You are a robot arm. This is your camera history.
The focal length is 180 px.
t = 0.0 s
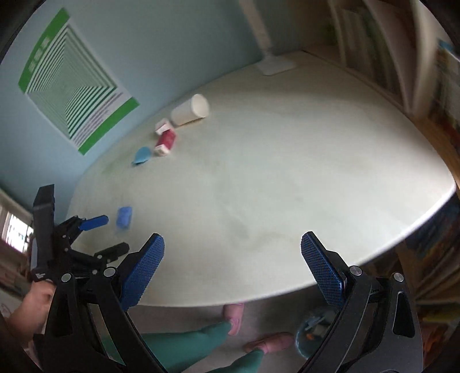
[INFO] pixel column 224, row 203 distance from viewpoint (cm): 27
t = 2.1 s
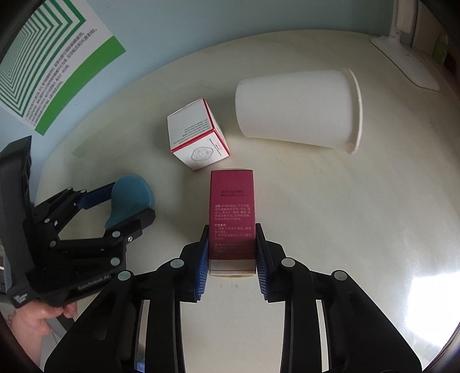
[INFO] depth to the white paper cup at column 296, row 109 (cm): 10
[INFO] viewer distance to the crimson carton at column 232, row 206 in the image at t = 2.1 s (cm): 11
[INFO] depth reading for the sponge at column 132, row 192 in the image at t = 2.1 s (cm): 16
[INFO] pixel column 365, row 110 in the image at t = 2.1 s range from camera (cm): 14
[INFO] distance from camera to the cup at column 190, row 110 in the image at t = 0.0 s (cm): 39
